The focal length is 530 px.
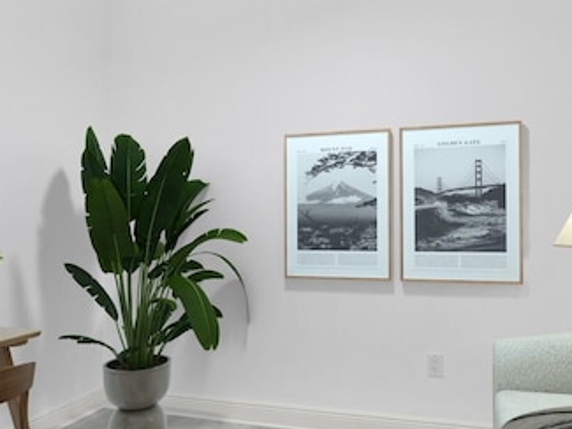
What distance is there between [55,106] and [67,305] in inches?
47.5

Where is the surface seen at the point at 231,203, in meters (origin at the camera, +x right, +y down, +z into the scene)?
(-0.33, -0.07, 3.31)

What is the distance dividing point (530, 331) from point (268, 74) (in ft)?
6.80

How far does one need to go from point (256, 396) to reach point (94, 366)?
1123 mm

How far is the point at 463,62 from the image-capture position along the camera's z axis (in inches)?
110

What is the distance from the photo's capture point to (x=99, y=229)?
2.72 m

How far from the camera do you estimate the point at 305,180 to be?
311cm

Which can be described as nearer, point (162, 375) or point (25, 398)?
point (25, 398)

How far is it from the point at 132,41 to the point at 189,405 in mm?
2392

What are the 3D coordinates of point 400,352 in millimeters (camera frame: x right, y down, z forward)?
(642, 768, 2903)

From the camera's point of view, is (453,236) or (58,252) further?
(58,252)

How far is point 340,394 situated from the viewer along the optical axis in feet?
9.94

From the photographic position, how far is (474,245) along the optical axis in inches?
108

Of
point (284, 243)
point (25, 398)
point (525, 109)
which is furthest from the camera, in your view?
point (284, 243)

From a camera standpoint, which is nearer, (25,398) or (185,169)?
(25,398)

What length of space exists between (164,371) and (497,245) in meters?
1.89

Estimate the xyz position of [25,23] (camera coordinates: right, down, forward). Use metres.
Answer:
(-1.45, -1.07, 3.08)

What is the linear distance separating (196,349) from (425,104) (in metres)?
2.03

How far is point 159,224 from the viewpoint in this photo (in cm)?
290

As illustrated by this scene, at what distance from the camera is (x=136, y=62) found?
3594 mm

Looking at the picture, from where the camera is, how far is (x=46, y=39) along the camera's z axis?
10.6 feet

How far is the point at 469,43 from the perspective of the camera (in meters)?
2.78

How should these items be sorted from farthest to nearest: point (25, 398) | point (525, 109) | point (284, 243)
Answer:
point (284, 243)
point (525, 109)
point (25, 398)
